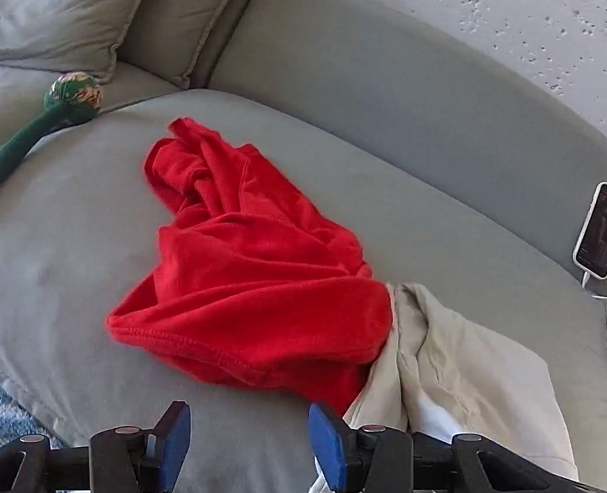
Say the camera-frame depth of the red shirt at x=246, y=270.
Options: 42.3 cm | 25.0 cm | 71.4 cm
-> 25.0 cm
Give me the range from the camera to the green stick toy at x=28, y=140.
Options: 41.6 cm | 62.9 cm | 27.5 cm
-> 41.6 cm
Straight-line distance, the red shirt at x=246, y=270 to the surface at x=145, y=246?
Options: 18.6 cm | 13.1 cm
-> 13.1 cm
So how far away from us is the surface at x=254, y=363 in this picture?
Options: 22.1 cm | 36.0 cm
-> 22.1 cm
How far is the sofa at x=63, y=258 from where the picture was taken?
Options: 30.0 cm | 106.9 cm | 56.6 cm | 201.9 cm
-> 30.0 cm
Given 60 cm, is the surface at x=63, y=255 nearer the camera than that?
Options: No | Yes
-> Yes
